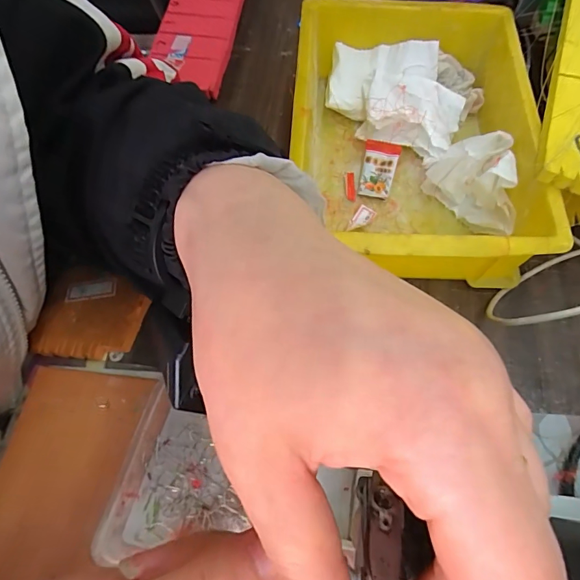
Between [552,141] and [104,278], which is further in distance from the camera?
[104,278]

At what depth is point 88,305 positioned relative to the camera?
306 millimetres

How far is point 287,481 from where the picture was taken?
0.10 metres

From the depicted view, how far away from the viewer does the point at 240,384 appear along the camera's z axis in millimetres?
99

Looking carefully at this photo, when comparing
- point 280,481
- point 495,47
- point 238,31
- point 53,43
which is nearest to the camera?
point 280,481

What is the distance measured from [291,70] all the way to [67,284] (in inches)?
11.54

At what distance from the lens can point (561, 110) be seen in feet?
0.83

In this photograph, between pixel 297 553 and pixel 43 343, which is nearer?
pixel 297 553

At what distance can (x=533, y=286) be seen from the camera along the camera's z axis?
297mm

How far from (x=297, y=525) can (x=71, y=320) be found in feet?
0.83

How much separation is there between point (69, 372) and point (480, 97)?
40.3 centimetres

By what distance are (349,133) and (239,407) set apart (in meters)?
0.32

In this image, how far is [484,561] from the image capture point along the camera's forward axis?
0.234 feet

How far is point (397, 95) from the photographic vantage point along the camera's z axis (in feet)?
1.07

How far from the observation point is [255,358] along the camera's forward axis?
0.10m

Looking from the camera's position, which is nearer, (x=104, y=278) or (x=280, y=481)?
(x=280, y=481)

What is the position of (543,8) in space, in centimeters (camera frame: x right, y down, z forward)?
(24.0, -26.5, 33.8)

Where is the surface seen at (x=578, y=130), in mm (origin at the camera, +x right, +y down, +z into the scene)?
(197, -109, 245)

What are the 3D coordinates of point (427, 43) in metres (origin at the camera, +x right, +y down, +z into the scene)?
(0.128, -0.228, 0.346)

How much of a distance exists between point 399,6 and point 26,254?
34.1cm

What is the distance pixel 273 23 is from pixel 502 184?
307 mm

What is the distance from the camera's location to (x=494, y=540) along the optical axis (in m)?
0.07

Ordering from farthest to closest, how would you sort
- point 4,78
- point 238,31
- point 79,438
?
point 238,31
point 79,438
point 4,78
